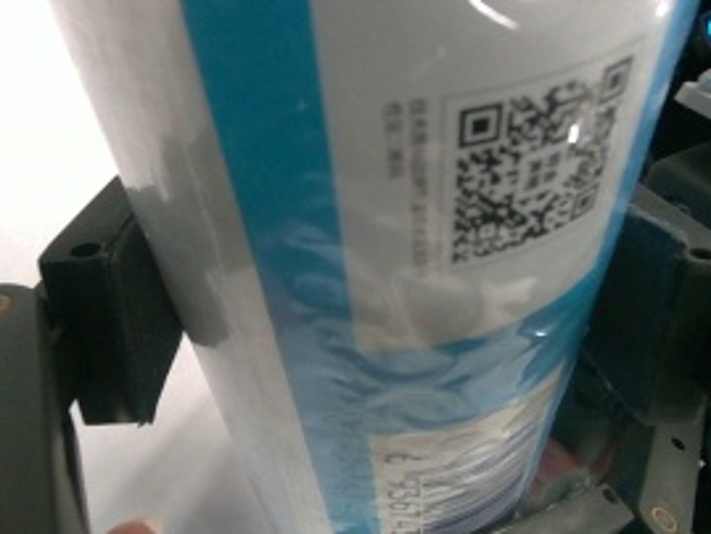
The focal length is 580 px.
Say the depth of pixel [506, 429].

Roughly 92 mm from the viewpoint.

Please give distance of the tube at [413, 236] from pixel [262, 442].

It's about 50 mm.

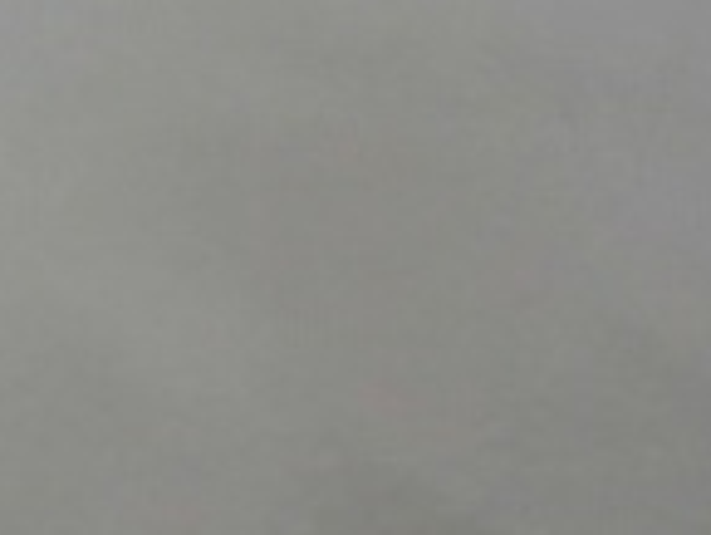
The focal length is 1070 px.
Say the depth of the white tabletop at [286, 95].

Roughly 186 mm from the viewpoint.

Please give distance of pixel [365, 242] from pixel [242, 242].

It's about 19 mm.

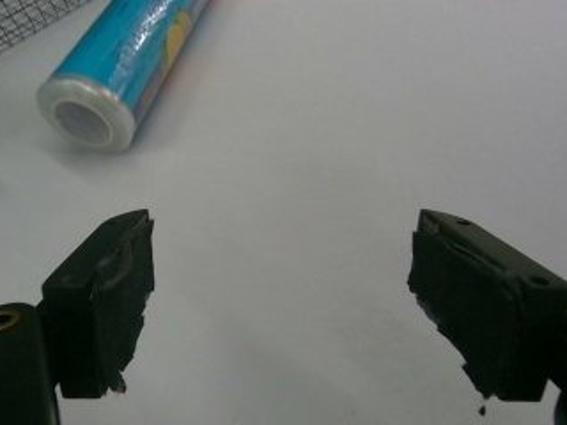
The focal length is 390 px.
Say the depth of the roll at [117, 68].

Roughly 228 mm from the viewpoint.

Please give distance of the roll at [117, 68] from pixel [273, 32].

It's about 147 mm.

